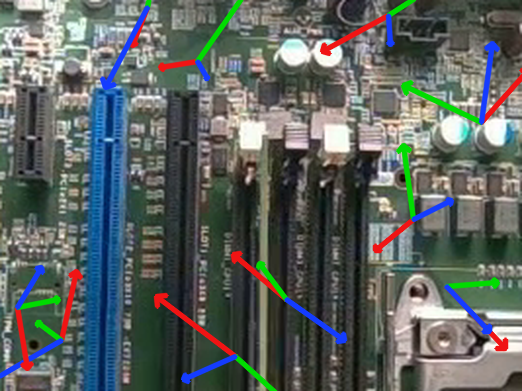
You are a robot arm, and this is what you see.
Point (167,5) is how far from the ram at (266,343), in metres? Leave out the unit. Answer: 0.100
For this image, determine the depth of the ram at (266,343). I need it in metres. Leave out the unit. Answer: 0.211
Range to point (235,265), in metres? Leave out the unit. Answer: 0.215
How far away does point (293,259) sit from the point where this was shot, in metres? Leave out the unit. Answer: 0.216
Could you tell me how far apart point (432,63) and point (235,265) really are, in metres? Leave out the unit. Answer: 0.082
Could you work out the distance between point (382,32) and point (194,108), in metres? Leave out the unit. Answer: 0.060
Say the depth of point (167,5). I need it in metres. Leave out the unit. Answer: 0.224
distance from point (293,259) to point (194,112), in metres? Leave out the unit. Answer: 0.049
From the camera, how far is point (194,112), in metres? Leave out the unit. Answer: 0.213
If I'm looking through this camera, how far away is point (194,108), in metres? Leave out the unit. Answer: 0.213
